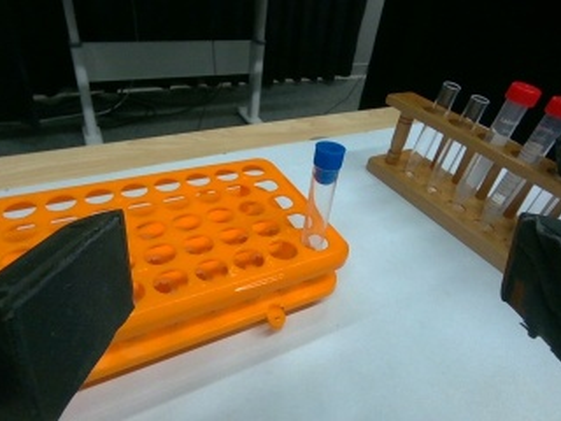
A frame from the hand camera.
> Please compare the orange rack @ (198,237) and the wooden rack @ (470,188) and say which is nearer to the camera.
The orange rack.
